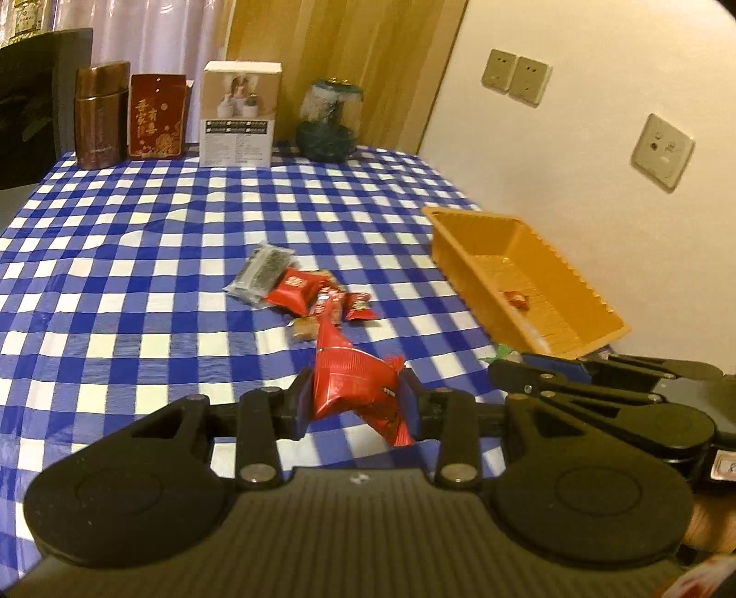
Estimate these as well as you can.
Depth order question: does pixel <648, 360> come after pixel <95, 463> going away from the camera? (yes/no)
yes

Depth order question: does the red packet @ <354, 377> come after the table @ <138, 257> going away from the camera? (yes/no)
no

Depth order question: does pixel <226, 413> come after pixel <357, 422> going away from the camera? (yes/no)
no

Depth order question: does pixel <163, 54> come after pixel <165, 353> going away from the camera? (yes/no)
yes

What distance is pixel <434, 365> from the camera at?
~32.8 centimeters

